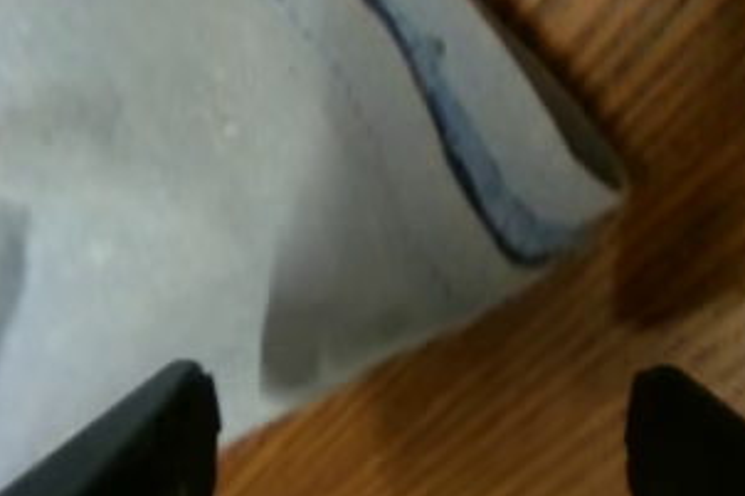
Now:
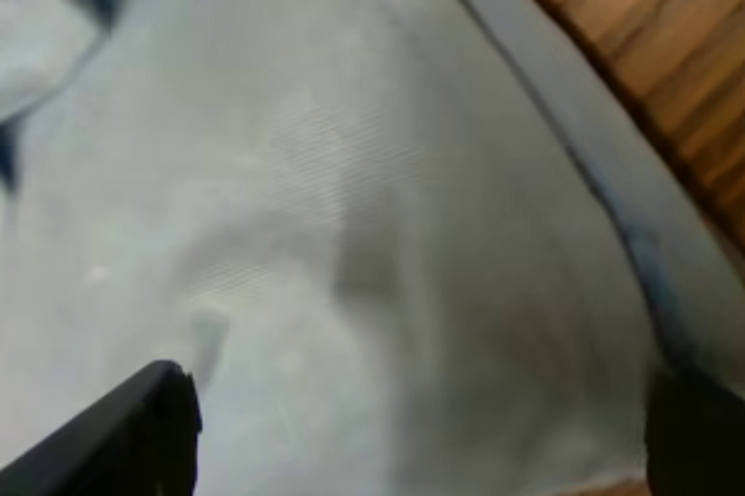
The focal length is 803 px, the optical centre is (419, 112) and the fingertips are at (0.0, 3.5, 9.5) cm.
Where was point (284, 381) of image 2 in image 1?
[97, 273]
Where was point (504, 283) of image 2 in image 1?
[296, 124]
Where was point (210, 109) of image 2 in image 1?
out of view
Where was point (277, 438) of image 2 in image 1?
[97, 341]
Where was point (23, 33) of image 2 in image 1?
out of view
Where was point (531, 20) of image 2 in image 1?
out of view
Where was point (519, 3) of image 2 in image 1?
out of view
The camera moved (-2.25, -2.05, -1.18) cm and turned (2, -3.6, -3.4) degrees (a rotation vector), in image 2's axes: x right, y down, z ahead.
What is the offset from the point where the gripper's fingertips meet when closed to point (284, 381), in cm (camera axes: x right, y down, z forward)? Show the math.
Match in image 1: (97, 273)
Lens distortion: small
Corrected for the turn = (97, 273) rotated by (-2, 3.6, 3.4) degrees = (143, 281)
Shift in x = 143 - 284 = -141 px
Pixels from centre = 143 - 419 = -276 px
Depth = (focal length * move right - pixels from centre * move ahead) / shift = (803 * (-2.25) - (-276) * (-1.18)) / (-141) = (-1806.75 - 325.68) / (-141) = -2132.43 / (-141) = 15.1 cm
Right of the camera = (x - centre x) * depth / focal length = (284 - 419) * 15.1 / 803 = -2.5 cm
Down from the camera = (y - centre y) * depth / focal length = (381 - 112) * 15.1 / 803 = 5.1 cm
From the fingertips = (right, down, depth) - fingertips = (-2.5, 5.1, 15.1) - (0.0, 3.5, 9.5) = (-2.5, 1.6, 5.6) cm
Between the fingers? no
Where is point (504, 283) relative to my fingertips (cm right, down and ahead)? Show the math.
Match in image 1: (296, 124)
Lens distortion: small
Corrected for the turn = (296, 124) rotated by (-2, 3.6, 3.4) degrees = (346, 146)
Shift in x = 346 - 504 = -158 px
Pixels from centre = 346 - 419 = -73 px
Depth = (focal length * move right - pixels from centre * move ahead) / shift = (803 * (-2.25) - (-73) * (-1.18)) / (-158) = (-1806.75 - 86.14) / (-158) = -1892.89 / (-158) = 12.0 cm
Right of the camera = (x - centre x) * depth / focal length = (504 - 419) * 12.0 / 803 = 1.3 cm
Down from the camera = (y - centre y) * depth / focal length = (283 - 112) * 12.0 / 803 = 2.6 cm
From the fingertips = (right, down, depth) - fingertips = (1.3, 2.6, 12.0) - (0.0, 3.5, 9.5) = (1.3, -0.9, 2.5) cm
Between the fingers? no
